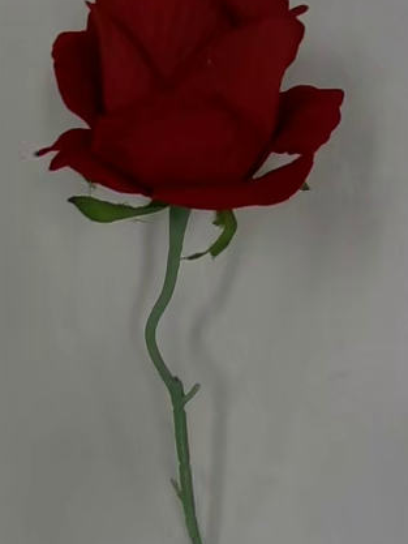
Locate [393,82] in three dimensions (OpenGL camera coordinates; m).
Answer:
(0.068, 0.068, -0.196)

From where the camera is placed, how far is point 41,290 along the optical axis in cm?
23.3

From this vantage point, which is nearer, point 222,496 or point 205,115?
point 205,115

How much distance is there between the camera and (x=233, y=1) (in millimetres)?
145

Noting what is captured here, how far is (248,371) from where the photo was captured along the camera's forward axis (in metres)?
0.228

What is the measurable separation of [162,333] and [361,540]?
5.56 inches

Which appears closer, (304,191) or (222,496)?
(304,191)

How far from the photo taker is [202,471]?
0.798 feet

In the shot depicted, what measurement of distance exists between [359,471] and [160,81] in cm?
18.8

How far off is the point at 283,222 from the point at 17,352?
0.457 ft

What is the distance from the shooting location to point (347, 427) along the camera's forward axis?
228 millimetres

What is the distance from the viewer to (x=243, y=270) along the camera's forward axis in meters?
0.219

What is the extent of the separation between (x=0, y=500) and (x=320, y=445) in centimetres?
17.5

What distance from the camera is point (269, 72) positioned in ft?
0.478

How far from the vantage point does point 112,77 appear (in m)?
0.146

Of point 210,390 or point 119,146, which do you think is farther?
point 210,390

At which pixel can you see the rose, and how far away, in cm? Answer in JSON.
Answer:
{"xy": [185, 80], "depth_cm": 14.3}

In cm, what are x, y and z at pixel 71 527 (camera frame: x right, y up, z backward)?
(-7.2, -13.9, -26.2)
